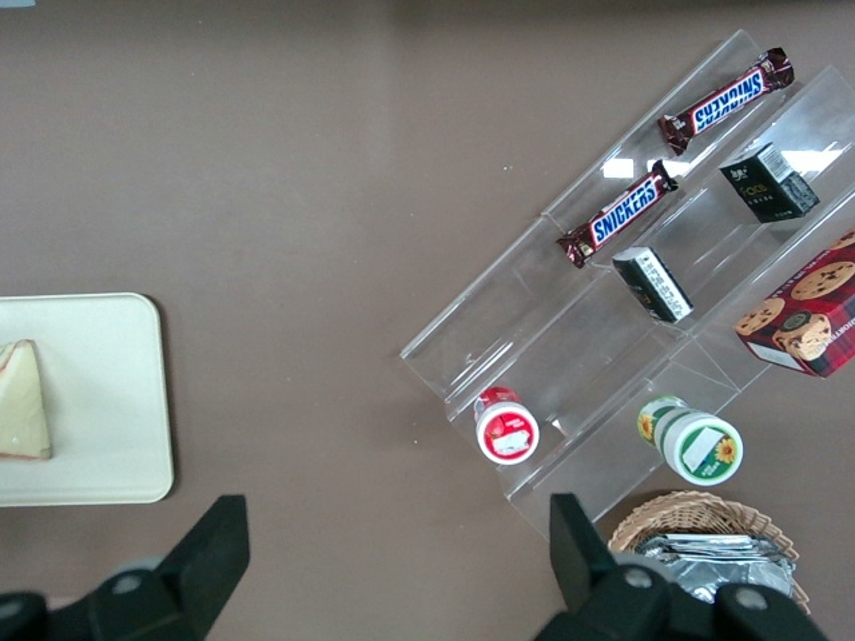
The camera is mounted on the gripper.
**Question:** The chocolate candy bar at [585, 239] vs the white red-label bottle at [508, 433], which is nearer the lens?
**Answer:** the white red-label bottle

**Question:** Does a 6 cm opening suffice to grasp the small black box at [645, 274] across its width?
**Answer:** yes

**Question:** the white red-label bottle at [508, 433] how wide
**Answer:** approximately 5 cm

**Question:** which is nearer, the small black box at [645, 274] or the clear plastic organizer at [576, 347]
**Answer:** the small black box

